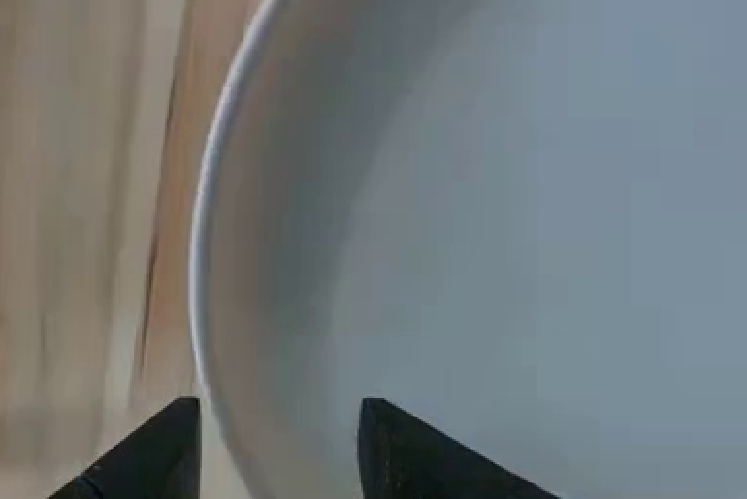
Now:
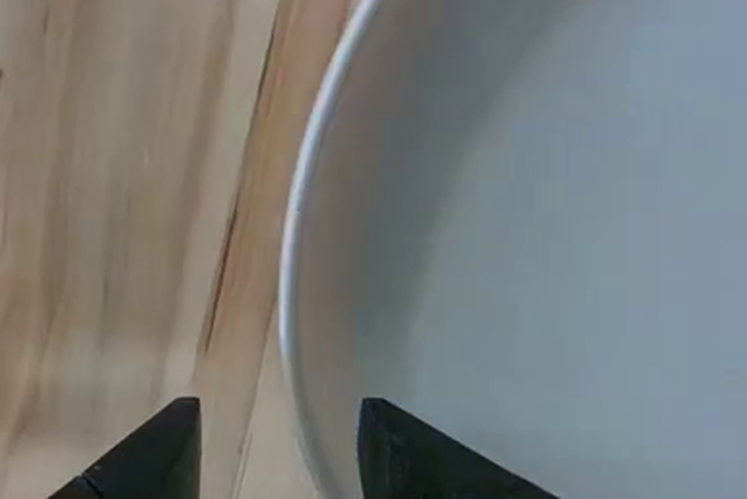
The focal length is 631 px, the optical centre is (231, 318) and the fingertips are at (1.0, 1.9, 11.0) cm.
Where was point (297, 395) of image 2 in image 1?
[223, 411]
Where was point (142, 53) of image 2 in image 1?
[56, 103]
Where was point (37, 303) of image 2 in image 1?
out of view
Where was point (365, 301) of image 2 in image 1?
[277, 303]
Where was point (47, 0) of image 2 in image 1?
out of view
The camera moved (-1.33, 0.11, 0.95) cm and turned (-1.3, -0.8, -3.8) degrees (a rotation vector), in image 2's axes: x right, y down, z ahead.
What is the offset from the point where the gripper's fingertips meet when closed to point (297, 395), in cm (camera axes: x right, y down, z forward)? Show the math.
Match in image 1: (223, 411)
Lens distortion: small
Corrected for the turn = (223, 411) rotated by (1.3, 0.8, 3.8) degrees = (226, 396)
Parallax in x = 226 - 297 = -71 px
Pixels from centre = 226 - 231 = -5 px
Depth = (focal length * move right - pixels from centre * move ahead) / parallax = (631 * (-1.33) - (-5) * 0.95) / (-71) = (-839.23 - (-4.75)) / (-71) = -834.48 / (-71) = 11.8 cm
Right of the camera = (x - centre x) * depth / focal length = (297 - 231) * 11.8 / 631 = 1.2 cm
Down from the camera = (y - centre y) * depth / focal length = (395 - 318) * 11.8 / 631 = 1.4 cm
From the fingertips = (right, down, depth) - fingertips = (1.2, 1.4, 11.8) - (1.0, 1.9, 11.0) = (0.2, -0.5, 0.8) cm
Would closing now pinch that exact spot? maybe
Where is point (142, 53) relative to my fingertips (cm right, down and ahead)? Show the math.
Match in image 1: (56, 103)
Lens distortion: small
Corrected for the turn = (56, 103) rotated by (1.3, 0.8, 3.8) degrees = (79, 77)
Parallax in x = 79 - 142 = -63 px
Pixels from centre = 79 - 231 = -152 px
Depth = (focal length * move right - pixels from centre * move ahead) / parallax = (631 * (-1.33) - (-152) * 0.95) / (-63) = (-839.23 - (-144.4)) / (-63) = -694.83 / (-63) = 11.0 cm
Right of the camera = (x - centre x) * depth / focal length = (142 - 231) * 11.0 / 631 = -1.6 cm
Down from the camera = (y - centre y) * depth / focal length = (53 - 318) * 11.0 / 631 = -4.6 cm
From the fingertips = (right, down, depth) - fingertips = (-1.6, -4.6, 11.0) - (1.0, 1.9, 11.0) = (-2.6, -6.5, 0.0) cm
Would closing now pinch that exact spot? no
